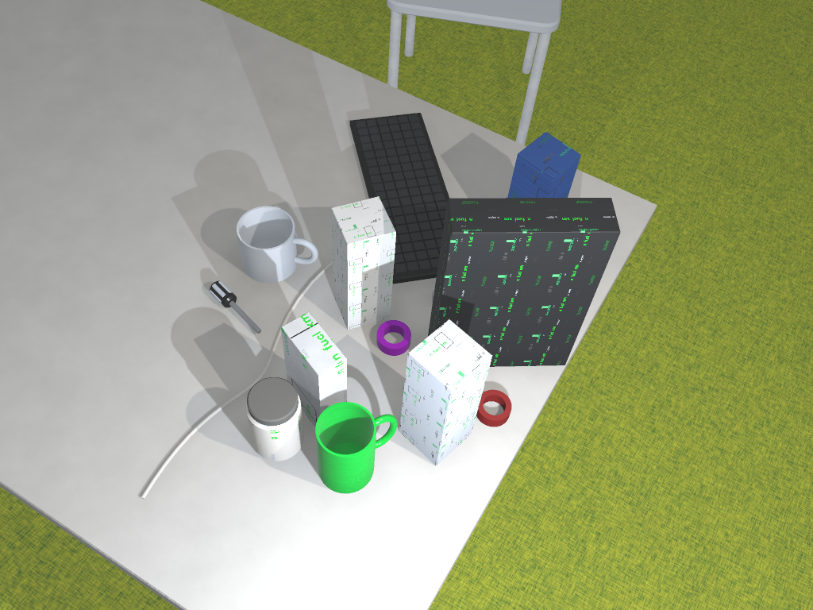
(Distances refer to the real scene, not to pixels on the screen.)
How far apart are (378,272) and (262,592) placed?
438mm

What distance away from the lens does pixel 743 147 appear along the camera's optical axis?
98.79 inches

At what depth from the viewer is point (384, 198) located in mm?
1363

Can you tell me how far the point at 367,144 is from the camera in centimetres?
143.2

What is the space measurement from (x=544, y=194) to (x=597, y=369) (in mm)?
930

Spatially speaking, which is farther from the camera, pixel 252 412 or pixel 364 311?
pixel 364 311

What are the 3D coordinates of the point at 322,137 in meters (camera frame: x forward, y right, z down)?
(1.459, -0.147, -0.294)

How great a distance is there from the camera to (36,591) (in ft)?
5.427

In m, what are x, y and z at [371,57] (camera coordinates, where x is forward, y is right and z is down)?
(2.648, -0.113, -0.789)

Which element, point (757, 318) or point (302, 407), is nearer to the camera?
point (302, 407)

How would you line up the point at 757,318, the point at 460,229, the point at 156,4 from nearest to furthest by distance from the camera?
the point at 460,229, the point at 156,4, the point at 757,318

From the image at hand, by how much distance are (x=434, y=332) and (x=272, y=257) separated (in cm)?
34.4

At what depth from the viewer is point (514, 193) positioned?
1241 millimetres

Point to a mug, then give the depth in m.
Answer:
(267,235), 1.307 m

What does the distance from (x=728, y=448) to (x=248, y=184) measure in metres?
1.262

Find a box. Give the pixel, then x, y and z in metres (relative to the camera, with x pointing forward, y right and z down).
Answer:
[314, 365], at (1.002, -0.112, 0.073)

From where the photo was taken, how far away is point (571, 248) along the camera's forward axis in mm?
989

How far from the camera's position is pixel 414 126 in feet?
4.804

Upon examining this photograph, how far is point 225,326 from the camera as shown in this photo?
1.223 m
